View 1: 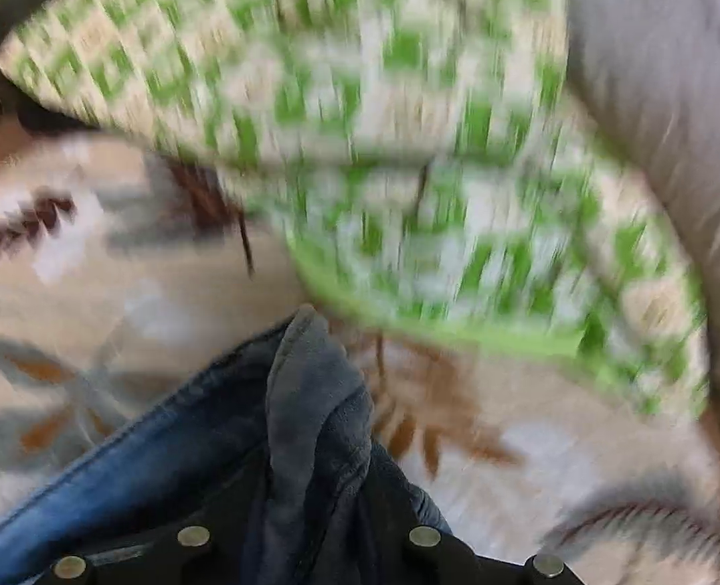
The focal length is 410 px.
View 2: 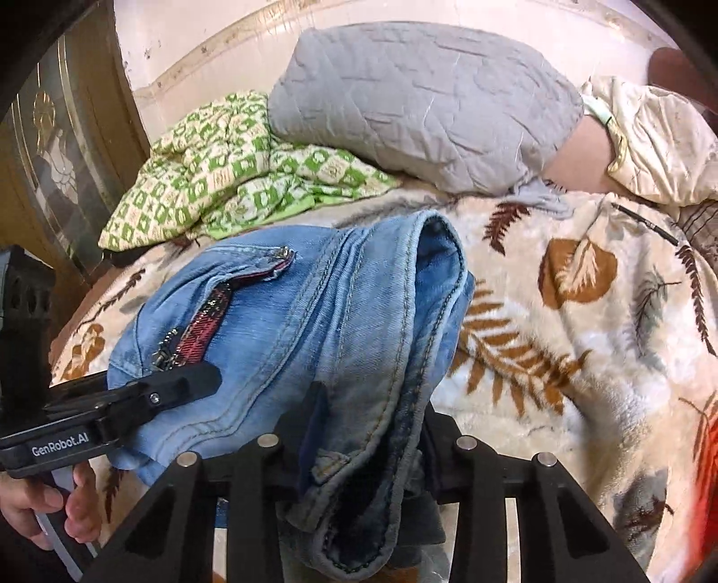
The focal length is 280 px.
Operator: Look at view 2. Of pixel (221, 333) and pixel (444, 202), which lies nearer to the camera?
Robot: pixel (221, 333)
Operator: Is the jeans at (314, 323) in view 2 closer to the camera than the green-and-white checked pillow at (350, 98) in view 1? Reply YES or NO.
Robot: YES
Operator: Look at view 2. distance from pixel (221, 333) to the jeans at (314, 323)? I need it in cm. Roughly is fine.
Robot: 5
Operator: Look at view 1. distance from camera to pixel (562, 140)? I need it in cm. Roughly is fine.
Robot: 24
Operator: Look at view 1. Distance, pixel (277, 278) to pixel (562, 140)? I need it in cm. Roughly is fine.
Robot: 21
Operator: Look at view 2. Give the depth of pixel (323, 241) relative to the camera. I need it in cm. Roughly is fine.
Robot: 16
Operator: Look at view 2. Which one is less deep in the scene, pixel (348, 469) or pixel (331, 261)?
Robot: pixel (348, 469)
